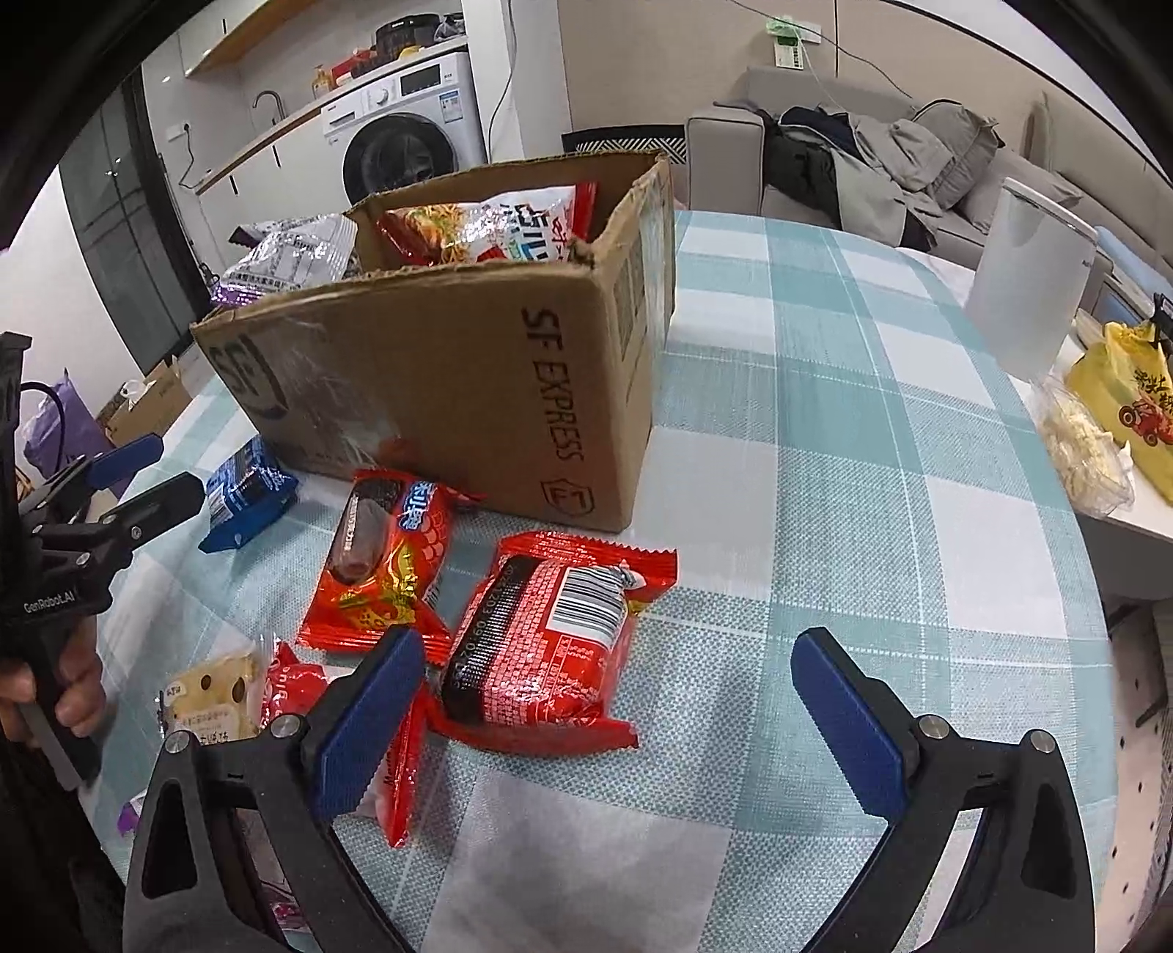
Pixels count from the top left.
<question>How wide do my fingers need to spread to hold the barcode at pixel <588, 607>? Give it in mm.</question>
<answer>I'd put it at 22 millimeters.</answer>
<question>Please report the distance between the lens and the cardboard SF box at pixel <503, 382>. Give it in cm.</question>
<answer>Depth: 12.5 centimeters.</answer>
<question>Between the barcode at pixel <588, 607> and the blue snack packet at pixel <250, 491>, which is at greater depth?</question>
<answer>The blue snack packet is further away.</answer>
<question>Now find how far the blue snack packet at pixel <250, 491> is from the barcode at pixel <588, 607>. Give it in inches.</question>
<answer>Roughly 7.7 inches in a straight line.</answer>
